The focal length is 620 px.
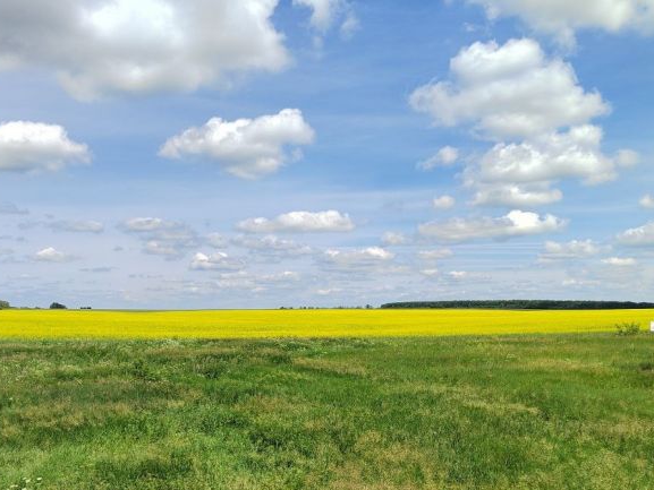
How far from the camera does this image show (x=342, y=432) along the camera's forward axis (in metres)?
13.8

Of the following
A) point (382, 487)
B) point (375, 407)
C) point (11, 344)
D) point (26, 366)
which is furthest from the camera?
point (11, 344)

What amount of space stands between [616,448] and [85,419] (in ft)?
39.4

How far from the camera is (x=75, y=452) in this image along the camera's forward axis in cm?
1212

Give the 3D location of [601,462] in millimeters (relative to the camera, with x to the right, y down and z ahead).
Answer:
(5380, 4273, 12181)

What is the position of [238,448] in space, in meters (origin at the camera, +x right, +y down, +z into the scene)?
(-1.82, 4.19, 12.62)

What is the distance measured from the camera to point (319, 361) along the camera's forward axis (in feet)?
86.0

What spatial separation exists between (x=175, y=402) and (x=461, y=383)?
9955 mm

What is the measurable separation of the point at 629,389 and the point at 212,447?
14468 mm

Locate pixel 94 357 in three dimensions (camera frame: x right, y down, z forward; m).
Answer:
(-10.89, 5.27, 28.69)

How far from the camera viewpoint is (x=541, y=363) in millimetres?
25737

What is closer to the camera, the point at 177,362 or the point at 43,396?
the point at 43,396

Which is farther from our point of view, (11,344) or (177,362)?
(11,344)

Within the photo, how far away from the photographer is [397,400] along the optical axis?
58.2 feet

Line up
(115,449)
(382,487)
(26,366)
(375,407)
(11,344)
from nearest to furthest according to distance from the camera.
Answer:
(382,487) → (115,449) → (375,407) → (26,366) → (11,344)

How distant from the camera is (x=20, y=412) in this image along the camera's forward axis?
15513mm

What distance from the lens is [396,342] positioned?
127ft

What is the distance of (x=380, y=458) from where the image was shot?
39.4ft

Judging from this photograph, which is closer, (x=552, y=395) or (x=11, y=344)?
(x=552, y=395)

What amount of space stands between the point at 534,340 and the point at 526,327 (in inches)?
827

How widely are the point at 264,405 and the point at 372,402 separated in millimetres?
3137

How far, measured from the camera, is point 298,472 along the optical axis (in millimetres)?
11187

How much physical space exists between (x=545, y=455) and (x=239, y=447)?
20.4 feet
